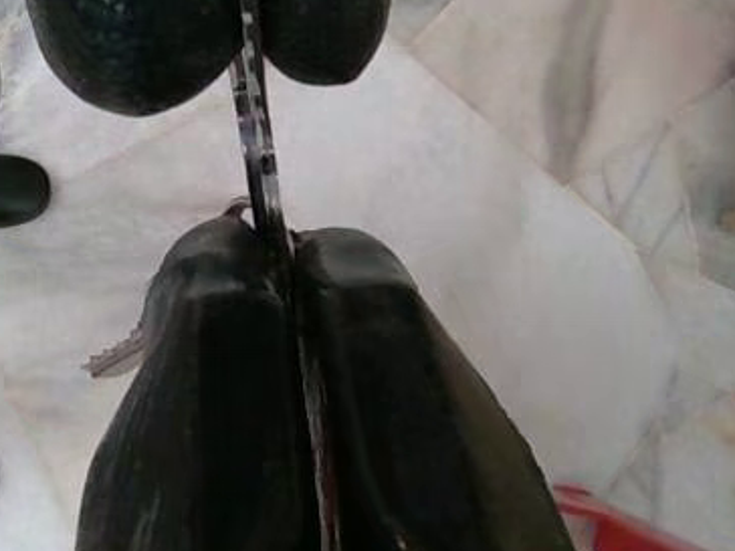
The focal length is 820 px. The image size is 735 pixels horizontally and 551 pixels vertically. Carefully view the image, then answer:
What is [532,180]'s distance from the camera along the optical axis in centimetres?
87.3

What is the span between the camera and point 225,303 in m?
0.070

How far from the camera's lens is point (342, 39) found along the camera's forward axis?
0.255ft

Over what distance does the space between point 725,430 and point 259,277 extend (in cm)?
91.7

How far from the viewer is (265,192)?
0.302ft

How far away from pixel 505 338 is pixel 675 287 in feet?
0.655

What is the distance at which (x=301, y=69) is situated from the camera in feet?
0.261

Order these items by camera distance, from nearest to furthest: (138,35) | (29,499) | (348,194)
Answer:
(138,35)
(29,499)
(348,194)

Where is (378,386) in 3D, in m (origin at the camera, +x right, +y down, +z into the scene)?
(0.001, 0.009, 0.066)

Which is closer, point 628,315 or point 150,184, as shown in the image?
point 150,184

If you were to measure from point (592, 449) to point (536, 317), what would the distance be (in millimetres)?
139

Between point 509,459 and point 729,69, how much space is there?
1005 mm

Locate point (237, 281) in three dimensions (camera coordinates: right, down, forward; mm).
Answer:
(-12, 1, 73)

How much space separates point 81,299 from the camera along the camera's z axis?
2.322 feet

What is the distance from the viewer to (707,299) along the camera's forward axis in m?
0.913

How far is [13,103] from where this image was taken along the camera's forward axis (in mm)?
717

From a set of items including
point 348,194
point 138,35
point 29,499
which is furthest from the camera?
point 348,194

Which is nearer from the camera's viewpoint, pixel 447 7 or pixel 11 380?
pixel 11 380

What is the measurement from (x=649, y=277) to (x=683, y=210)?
86 millimetres

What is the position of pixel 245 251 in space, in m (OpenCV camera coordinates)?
(-0.012, -0.002, 0.078)

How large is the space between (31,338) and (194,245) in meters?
0.671

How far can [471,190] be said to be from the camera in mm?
853

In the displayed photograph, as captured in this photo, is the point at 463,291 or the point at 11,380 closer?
the point at 11,380
